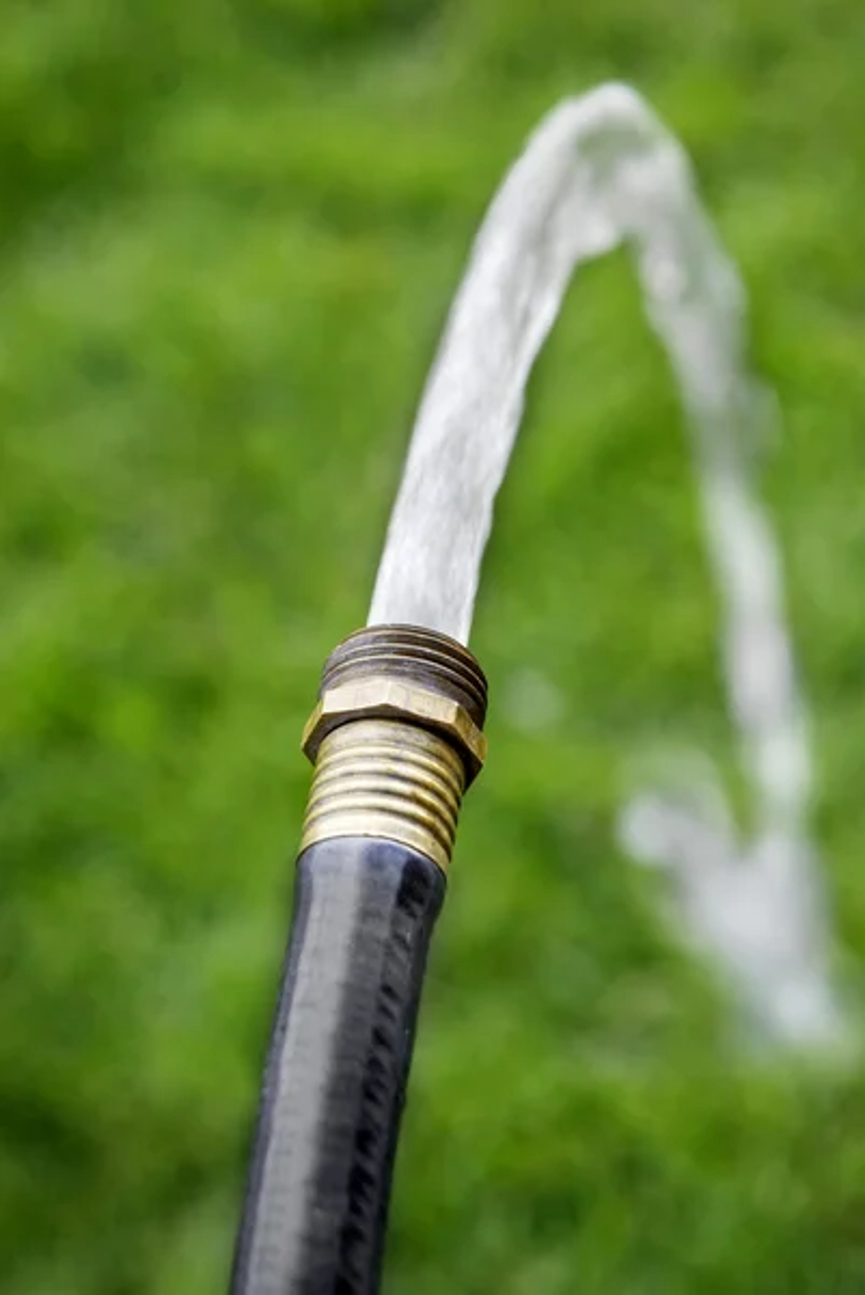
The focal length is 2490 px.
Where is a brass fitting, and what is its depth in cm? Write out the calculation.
Pixel: (395, 739)
Edge pixels: (376, 836), (417, 629)
Apparent size = √((417 - 376)² + (836 - 629)²) = 211 px
Actual size ≈ 3.6 cm
Depth = focal length · actual size / apparent size = 2490 · 3.6 / 211 = 42.5 cm
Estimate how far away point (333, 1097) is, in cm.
38.4
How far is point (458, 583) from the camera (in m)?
0.477
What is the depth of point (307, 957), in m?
0.398
